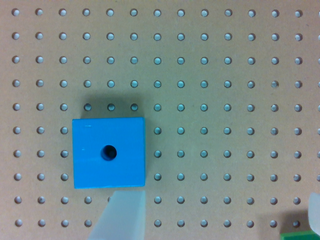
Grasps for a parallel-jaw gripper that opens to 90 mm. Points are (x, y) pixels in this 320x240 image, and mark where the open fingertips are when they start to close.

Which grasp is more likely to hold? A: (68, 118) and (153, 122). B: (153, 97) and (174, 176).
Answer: A

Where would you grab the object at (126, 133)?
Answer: [[68, 152], [154, 148]]

